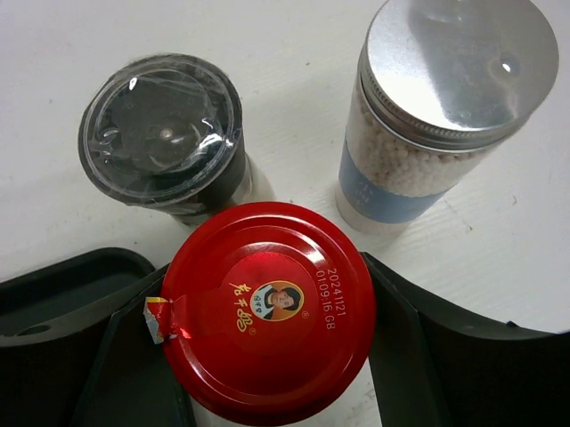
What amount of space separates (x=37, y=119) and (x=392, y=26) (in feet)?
0.988

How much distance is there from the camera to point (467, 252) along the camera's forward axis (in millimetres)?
235

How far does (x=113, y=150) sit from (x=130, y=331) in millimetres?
70

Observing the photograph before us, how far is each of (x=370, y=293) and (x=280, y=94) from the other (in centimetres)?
21.4

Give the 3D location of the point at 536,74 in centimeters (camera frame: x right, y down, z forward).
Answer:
(7.4, -4.2, 10.2)

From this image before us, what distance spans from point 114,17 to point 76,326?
33.1 centimetres

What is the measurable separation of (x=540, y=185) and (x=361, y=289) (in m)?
0.215

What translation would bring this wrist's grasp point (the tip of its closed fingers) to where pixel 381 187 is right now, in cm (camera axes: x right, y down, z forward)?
(4.7, -3.2, 0.7)

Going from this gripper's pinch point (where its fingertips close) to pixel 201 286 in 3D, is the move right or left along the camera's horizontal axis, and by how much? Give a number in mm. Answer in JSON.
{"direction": "left", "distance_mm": 20}

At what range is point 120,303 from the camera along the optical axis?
92mm

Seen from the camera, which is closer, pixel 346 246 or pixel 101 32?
pixel 346 246

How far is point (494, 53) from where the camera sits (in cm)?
10.5

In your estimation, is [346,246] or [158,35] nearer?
[346,246]

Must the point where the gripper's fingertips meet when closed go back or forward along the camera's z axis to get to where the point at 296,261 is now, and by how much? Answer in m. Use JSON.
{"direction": "back", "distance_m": 0.044}

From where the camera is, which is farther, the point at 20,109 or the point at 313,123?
the point at 20,109

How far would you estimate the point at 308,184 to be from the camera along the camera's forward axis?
0.841 feet

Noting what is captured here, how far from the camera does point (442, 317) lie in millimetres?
79

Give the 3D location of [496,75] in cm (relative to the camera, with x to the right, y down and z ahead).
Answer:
(6.2, -4.2, 10.3)

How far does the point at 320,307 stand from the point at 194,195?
59 millimetres

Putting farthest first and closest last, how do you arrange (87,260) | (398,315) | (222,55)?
(222,55), (87,260), (398,315)

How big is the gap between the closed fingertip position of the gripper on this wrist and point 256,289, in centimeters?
4.7

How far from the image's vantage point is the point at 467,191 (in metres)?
0.247

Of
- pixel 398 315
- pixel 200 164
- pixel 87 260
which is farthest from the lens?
pixel 87 260

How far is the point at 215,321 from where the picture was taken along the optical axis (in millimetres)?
101

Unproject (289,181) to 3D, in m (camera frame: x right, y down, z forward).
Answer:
(0.002, -0.026, 0.258)

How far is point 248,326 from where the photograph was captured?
10.0 cm

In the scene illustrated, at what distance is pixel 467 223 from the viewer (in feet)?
0.789
